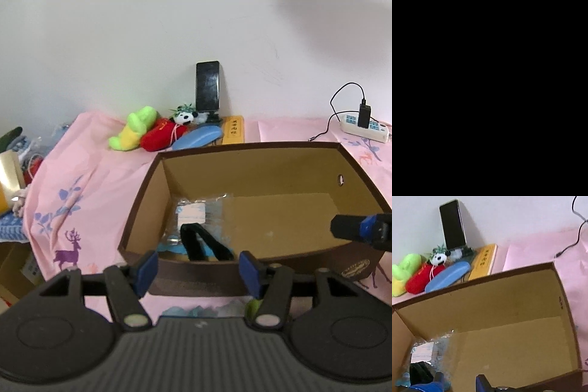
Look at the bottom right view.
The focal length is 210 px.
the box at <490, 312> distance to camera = 38.3 cm.
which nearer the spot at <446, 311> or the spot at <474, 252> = The spot at <446, 311>.
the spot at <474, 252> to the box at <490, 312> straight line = 38.1 cm.
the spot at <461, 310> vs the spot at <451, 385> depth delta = 6.7 cm.
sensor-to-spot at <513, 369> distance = 31.0 cm.
